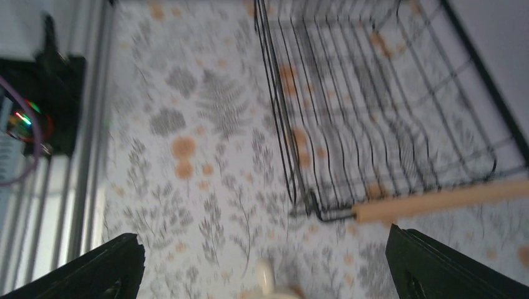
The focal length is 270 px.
- A point further along the ray from the mug handle seen at (267, 278) past the aluminium rail seen at (87, 156) lies on which side of the aluminium rail seen at (87, 156), right or left?
- left
- After a quarter turn counterclockwise, is the mug handle seen at (267, 278) below or above the aluminium rail seen at (87, 156)?
- above
